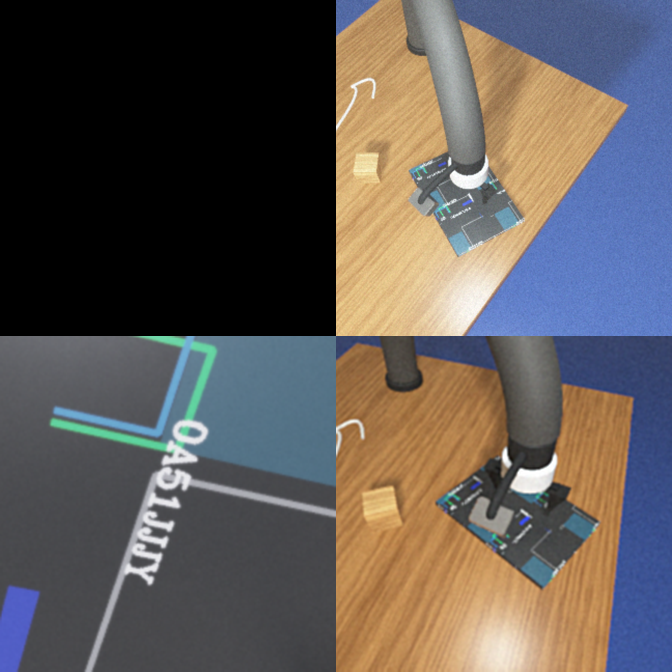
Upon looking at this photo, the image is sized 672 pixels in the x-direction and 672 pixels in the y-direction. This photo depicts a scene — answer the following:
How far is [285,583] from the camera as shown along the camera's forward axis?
0.134 meters

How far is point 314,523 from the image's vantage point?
128mm

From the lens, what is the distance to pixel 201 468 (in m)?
0.120

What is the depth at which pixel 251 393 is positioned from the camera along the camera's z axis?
0.375 ft

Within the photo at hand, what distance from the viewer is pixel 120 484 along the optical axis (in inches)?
4.71
